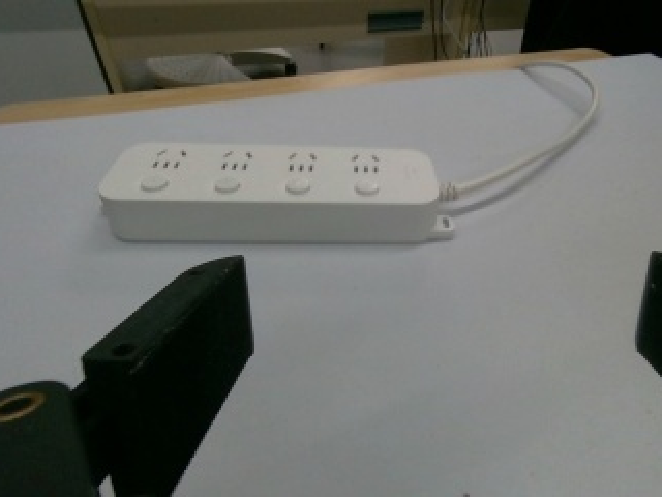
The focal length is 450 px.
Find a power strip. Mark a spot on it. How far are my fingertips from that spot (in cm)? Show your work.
Where the fingertips would meet: pixel (433, 278), depth ≈ 11.4 cm
Power strip: pixel (187, 191), depth ≈ 26.2 cm
Forward = object depth − fingertip depth = 26.2 − 11.4 = 14.8 cm
Right of the fingertips ≈ -13.1 cm
Down from the fingertips ≈ -4.1 cm
Total distance = √(forward² + right² + down²) = √(14.8² + (-13.1)² + (-4.1)²) = 20.2 cm
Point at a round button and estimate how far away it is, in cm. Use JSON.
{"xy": [152, 183], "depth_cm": 26.2}
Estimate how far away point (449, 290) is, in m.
0.263
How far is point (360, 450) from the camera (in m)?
0.188
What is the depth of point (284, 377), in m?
0.211
